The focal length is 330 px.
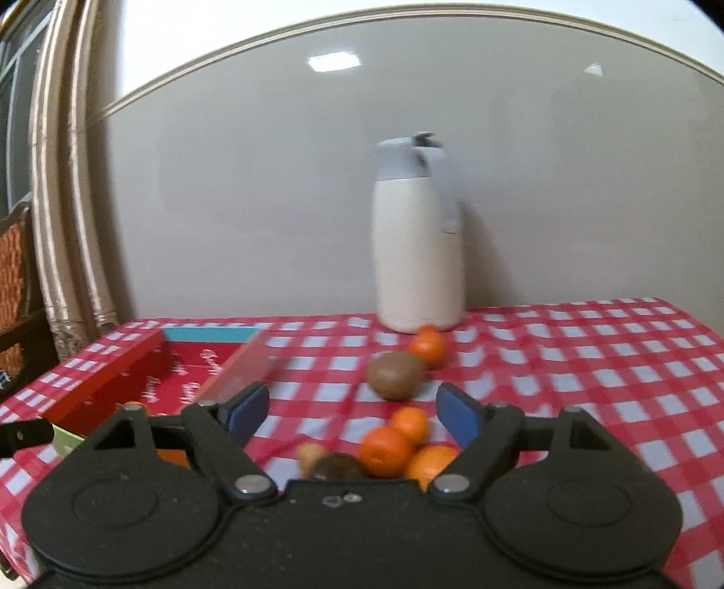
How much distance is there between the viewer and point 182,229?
63.9cm

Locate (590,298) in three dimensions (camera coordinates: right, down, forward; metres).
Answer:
(0.446, -0.018, 0.518)

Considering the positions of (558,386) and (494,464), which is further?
(558,386)

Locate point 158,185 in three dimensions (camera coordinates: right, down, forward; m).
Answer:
(-0.426, -0.267, 0.619)

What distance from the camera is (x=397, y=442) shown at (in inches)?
8.64

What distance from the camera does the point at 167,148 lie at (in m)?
0.588

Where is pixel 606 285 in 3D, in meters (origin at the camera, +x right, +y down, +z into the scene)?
(0.479, -0.042, 0.504)

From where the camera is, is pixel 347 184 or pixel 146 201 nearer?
pixel 347 184

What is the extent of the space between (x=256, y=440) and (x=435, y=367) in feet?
0.665

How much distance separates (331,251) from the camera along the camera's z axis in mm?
594

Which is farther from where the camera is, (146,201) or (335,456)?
(146,201)

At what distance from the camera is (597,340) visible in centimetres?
36.1

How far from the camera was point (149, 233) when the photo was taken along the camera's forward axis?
0.660m

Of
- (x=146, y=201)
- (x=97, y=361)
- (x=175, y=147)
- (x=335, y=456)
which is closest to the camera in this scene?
(x=335, y=456)

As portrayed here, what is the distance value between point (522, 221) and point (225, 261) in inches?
22.18

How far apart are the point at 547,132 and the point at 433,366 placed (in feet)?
1.464

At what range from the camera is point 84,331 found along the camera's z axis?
63.6cm

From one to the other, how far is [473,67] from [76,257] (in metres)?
0.946

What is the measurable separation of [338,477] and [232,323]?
17.66 inches

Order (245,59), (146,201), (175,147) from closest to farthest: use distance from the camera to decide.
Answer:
(245,59)
(175,147)
(146,201)

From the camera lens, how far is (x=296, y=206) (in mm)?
581

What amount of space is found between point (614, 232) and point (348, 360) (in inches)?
20.97

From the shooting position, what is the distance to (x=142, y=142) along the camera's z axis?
59.3cm
